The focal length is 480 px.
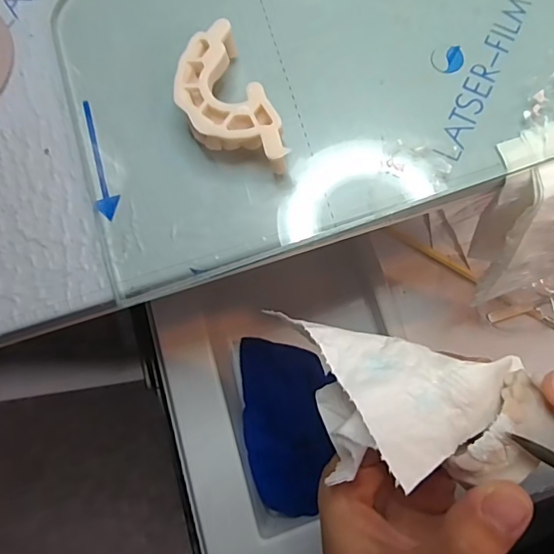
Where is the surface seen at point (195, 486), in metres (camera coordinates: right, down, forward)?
(-0.043, 0.118, 0.300)

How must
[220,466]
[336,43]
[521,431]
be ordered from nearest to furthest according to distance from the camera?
[521,431] < [336,43] < [220,466]

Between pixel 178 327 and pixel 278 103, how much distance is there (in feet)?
0.58

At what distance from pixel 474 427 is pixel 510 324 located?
0.613 feet

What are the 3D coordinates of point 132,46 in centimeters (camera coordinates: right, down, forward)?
(-5.6, -9.2, 19.0)

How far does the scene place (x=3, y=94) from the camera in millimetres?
198

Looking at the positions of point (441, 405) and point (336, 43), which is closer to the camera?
point (441, 405)

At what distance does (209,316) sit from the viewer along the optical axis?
0.32m

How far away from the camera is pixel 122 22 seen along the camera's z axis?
193 mm

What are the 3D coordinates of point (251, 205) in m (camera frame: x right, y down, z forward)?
(-0.008, -0.027, 0.173)

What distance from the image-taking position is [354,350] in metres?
0.17

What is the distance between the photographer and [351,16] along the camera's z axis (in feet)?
0.59

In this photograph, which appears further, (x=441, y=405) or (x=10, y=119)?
(x=10, y=119)

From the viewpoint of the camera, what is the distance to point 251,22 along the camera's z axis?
18.5cm

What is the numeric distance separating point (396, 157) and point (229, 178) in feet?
0.20

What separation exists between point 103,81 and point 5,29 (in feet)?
0.15

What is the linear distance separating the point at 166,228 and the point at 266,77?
6.8 centimetres

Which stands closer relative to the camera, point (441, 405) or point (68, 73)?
point (441, 405)

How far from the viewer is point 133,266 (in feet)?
0.58

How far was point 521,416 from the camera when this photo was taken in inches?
6.15

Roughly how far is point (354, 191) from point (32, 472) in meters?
1.08

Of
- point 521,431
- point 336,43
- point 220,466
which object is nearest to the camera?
point 521,431

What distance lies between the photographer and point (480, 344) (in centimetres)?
32.5
